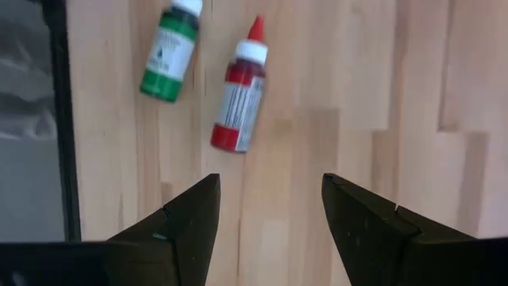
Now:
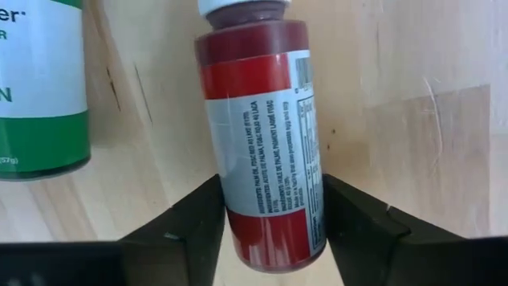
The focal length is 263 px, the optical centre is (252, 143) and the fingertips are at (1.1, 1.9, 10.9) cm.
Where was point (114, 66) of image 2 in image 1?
[197, 68]
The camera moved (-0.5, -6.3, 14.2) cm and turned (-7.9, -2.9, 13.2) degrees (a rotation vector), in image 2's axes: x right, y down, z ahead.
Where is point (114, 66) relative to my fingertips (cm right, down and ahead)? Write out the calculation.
In image 1: (197, 68)
Lens distortion: small
Corrected for the turn = (197, 68) rotated by (7.9, 2.9, -13.2) degrees = (188, 42)
Shift in x = 188 − 114 = 74 px
Pixels from centre = 188 − 252 = -64 px
Depth = (focal length × move right − pixels from centre × move ahead) / shift = (263 × (-0.5) − (-64) × 14.2) / 74 = (-131.5 − (-908.8)) / 74 = 777.3 / 74 = 10.5 cm
Right of the camera = (x − centre x) × depth / focal length = (114 − 252) × 10.5 / 263 = -5.5 cm
Down from the camera = (y − centre y) × depth / focal length = (66 − 143) × 10.5 / 263 = -3.1 cm
Offset = (right, down, depth) − fingertips = (-5.5, -3.1, 10.5) − (1.1, 1.9, 10.9) = (-6.6, -5.0, -0.4) cm
Between the fingers? no
